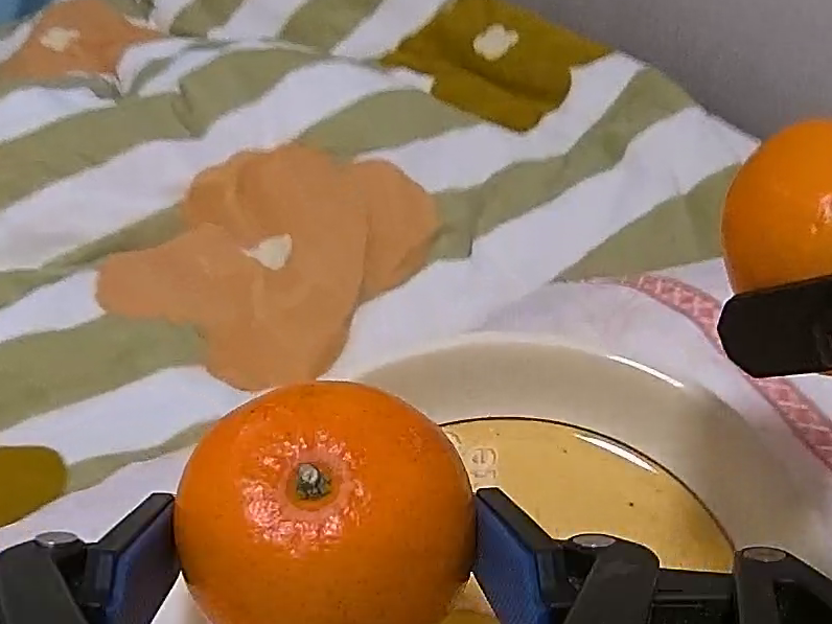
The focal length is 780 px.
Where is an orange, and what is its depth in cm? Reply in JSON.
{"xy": [326, 509], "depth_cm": 12.5}
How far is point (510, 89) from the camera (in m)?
0.759
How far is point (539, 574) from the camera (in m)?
0.108
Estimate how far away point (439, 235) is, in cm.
62.9
